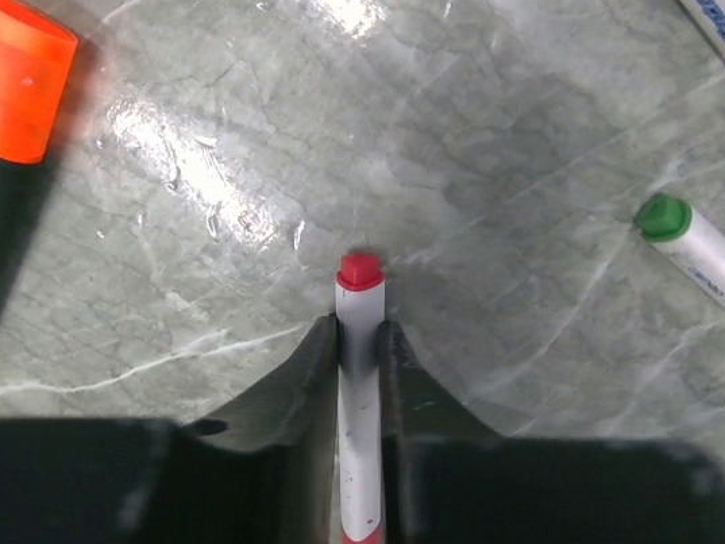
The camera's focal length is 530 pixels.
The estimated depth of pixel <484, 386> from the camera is 157 mm.
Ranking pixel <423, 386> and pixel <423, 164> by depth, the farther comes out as pixel <423, 164>.
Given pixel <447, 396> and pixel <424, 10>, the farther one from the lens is pixel <424, 10>.
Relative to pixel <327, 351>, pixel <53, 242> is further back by 35 mm.
